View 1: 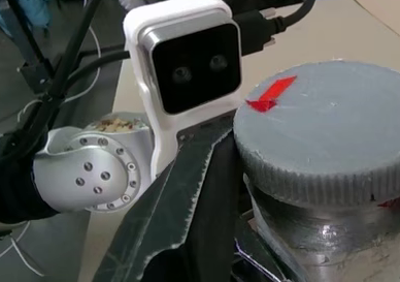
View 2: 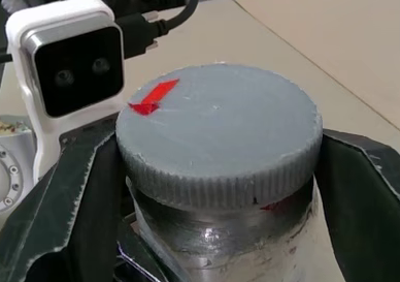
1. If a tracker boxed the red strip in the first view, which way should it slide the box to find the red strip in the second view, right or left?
Left
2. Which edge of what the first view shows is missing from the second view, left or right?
Left
